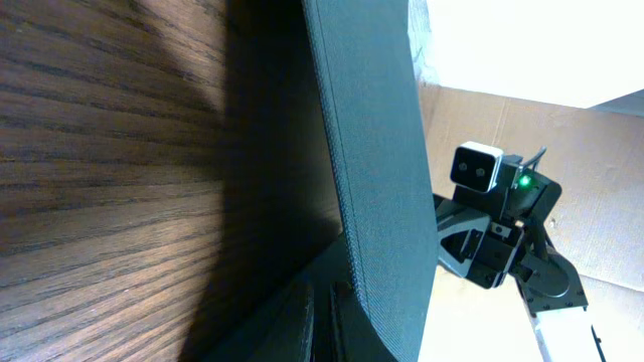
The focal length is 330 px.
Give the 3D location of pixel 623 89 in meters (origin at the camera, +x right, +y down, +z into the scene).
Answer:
(0.585, -0.179, 0.634)

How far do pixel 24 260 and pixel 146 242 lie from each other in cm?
3.0

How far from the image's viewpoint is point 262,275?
0.17 metres

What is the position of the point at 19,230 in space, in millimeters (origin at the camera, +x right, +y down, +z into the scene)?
(-61, 10, 64)

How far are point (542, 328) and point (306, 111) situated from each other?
0.41m

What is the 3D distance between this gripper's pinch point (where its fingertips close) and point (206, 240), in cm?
5.1

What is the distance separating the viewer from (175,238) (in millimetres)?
105

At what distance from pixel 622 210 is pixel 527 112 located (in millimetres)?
331

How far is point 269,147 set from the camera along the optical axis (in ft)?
0.48

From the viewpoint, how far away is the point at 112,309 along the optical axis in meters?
0.09

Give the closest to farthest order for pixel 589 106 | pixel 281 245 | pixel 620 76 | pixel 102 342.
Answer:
pixel 102 342
pixel 281 245
pixel 620 76
pixel 589 106

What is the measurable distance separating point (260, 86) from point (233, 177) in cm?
3.7

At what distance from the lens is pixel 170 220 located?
101mm

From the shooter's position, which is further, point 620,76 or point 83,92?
point 620,76

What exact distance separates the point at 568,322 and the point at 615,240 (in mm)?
624

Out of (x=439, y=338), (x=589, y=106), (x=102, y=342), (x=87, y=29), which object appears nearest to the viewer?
(x=87, y=29)

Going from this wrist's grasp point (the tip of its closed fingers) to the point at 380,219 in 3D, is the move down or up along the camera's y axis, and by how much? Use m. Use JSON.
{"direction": "up", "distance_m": 0.018}

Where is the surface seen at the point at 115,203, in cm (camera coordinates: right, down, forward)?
(-5.3, 0.6, 8.2)

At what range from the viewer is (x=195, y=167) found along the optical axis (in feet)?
0.35

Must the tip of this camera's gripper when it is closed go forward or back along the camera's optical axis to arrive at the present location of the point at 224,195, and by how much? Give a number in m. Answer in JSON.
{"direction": "forward", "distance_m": 0.029}

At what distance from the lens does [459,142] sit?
93.6 centimetres

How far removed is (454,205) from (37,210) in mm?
324

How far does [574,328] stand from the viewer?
376 mm

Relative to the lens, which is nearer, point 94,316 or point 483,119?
point 94,316

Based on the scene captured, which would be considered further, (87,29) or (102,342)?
(102,342)

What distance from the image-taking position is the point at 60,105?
65 millimetres

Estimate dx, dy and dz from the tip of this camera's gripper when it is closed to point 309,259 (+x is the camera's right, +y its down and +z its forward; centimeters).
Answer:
(-1.0, 2.2, 13.8)
